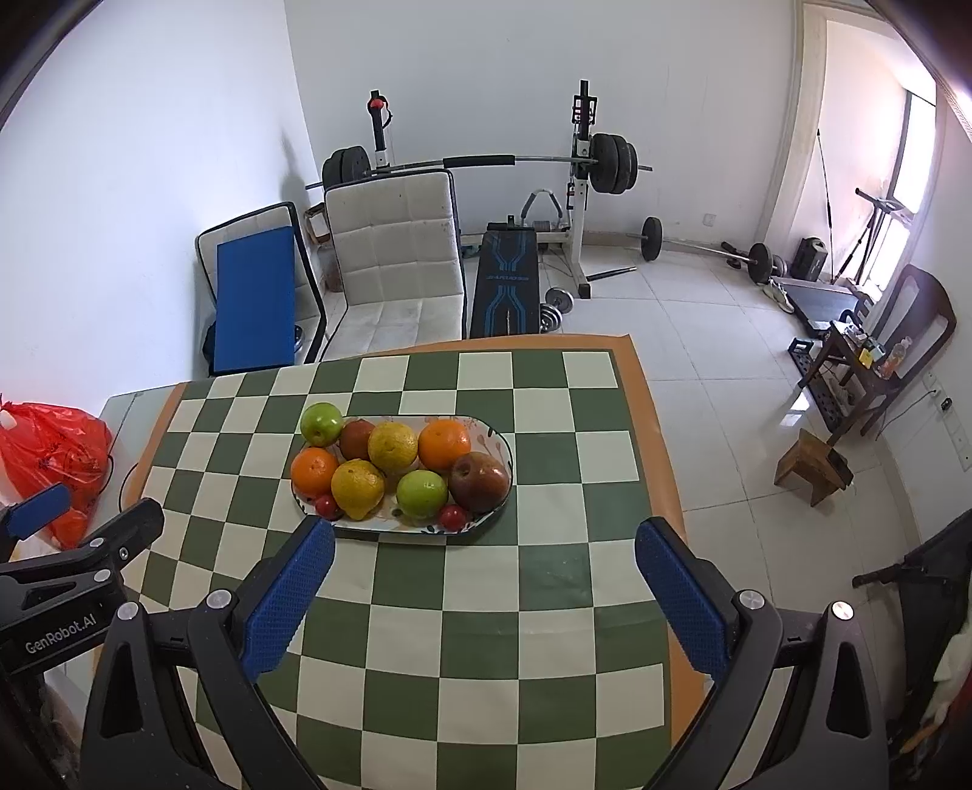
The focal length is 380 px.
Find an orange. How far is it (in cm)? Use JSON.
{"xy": [443, 440], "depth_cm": 42.2}
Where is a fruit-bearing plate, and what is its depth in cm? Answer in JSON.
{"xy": [386, 516], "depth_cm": 41.6}
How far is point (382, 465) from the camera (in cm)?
40.4
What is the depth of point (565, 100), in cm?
146.2
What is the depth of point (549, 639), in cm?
33.3
